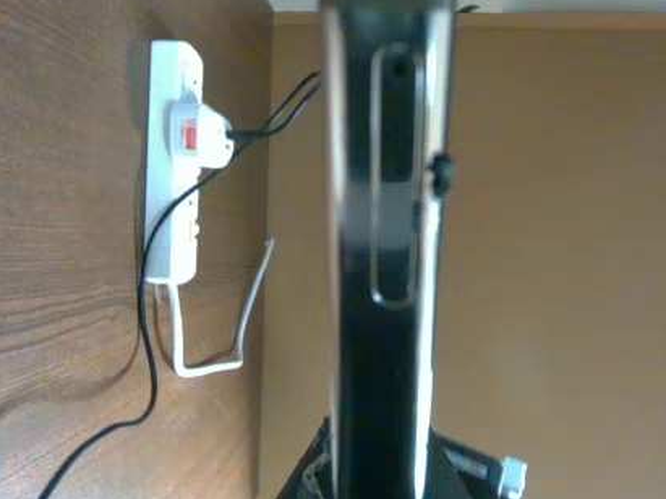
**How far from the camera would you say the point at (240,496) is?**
780 millimeters

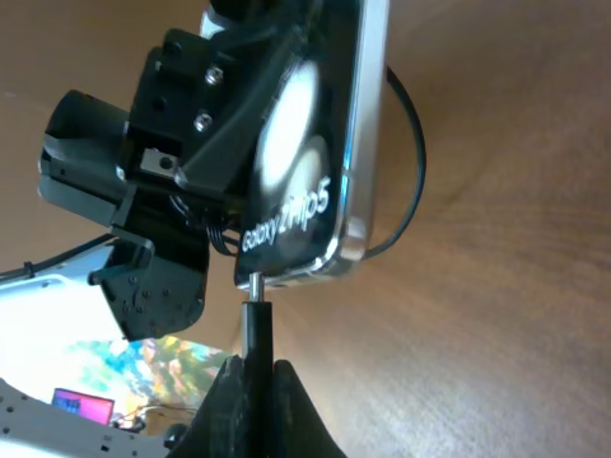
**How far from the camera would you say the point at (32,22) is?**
785 millimeters

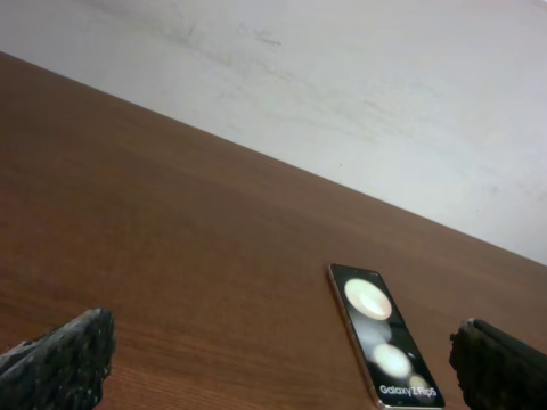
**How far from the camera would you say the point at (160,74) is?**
576 millimeters

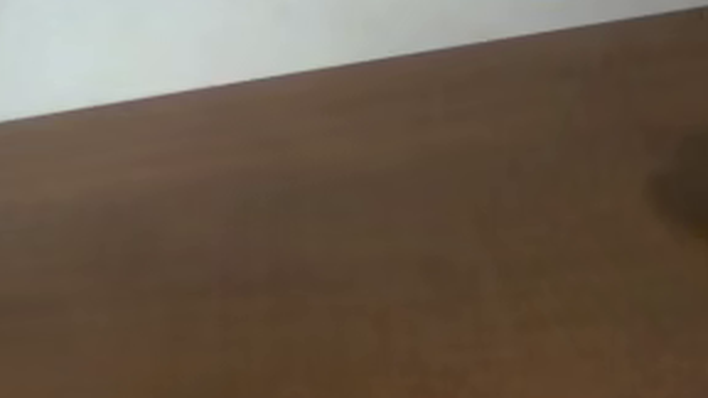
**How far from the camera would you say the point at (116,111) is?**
619 millimeters

